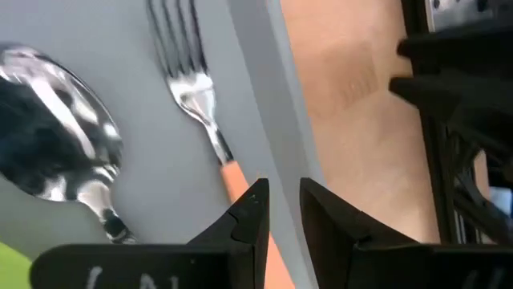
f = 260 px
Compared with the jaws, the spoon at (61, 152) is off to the left.
